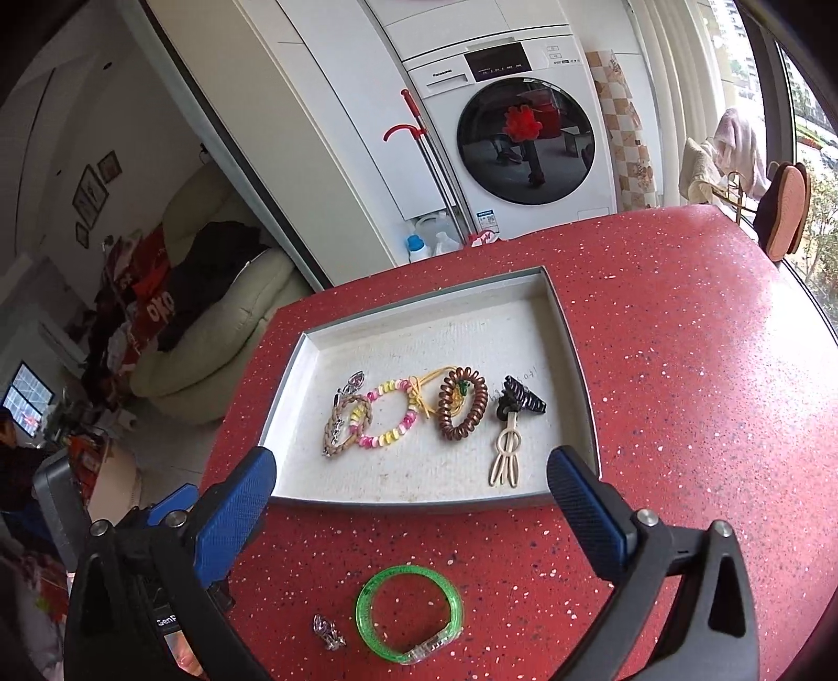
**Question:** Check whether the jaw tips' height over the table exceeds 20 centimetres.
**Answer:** No.

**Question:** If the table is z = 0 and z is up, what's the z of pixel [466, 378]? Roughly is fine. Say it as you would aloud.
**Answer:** Two centimetres.

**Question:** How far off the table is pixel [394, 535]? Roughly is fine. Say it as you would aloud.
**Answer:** Zero centimetres.

